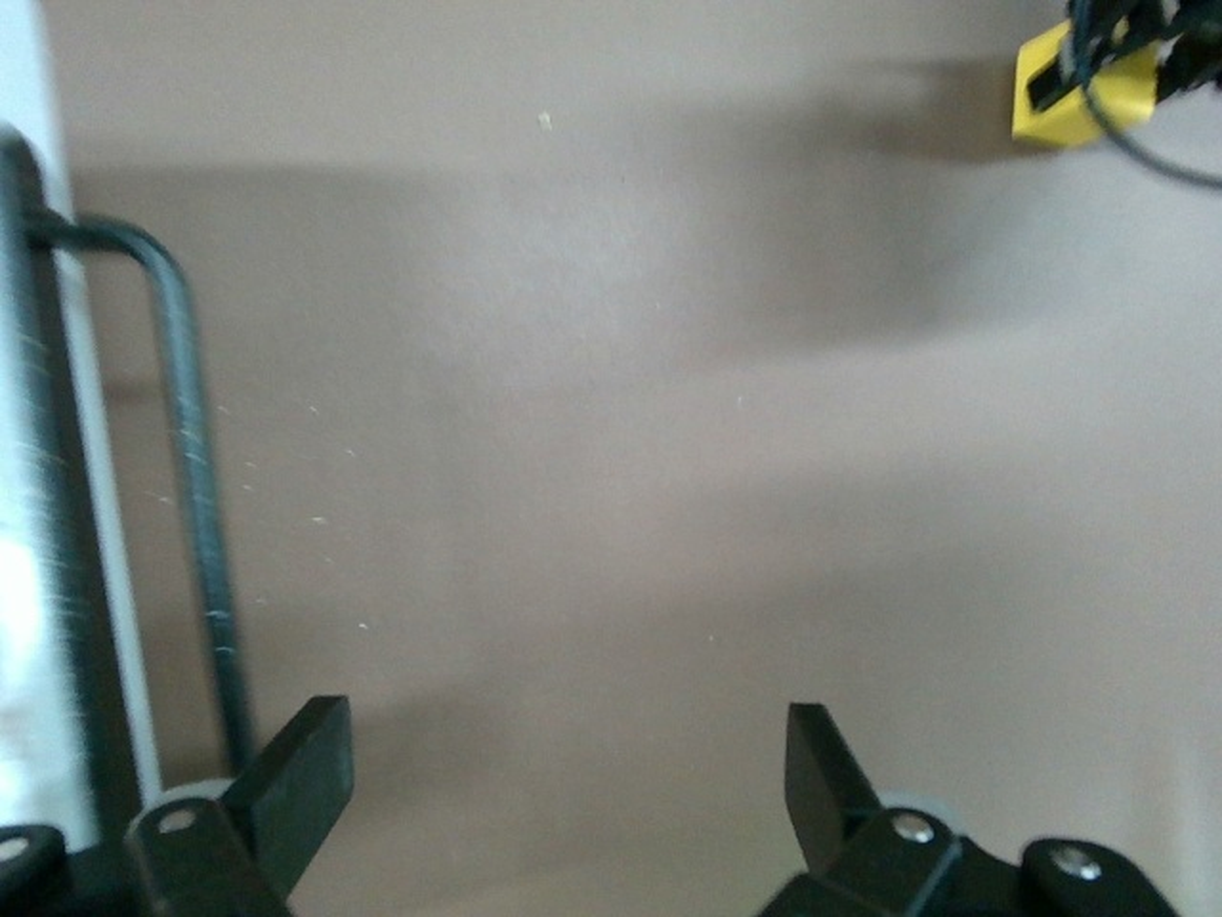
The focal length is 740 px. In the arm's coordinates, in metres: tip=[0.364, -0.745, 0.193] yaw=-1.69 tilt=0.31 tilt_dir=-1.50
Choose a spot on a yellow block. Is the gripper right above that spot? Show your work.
Yellow block: at (1127, 85)
Where the gripper would land: (472, 587)
Gap right in the image ≈ 0.334 m
Gap up in the image ≈ 0.246 m
Image right, in the arm's axes = (cos(yaw), sin(yaw)) = (cos(-1.69), sin(-1.69)) = (-0.119, -0.993)
Image up, in the arm's axes = (-sin(yaw), cos(yaw)) = (0.993, -0.119)
Move = gap right * image right + gap up * image up = 0.334 * (-0.119, -0.993) + 0.246 * (0.993, -0.119) = (0.205, -0.361) m
New position = tip + move = (0.364, -0.745) + (0.205, -0.361) = (0.569, -1.106) m
Length of the move = sqrt(0.205^2 + (-0.361)^2) = 0.415 m
Lined up (within 0.02 m)? 0.415 >= 0.02, so no
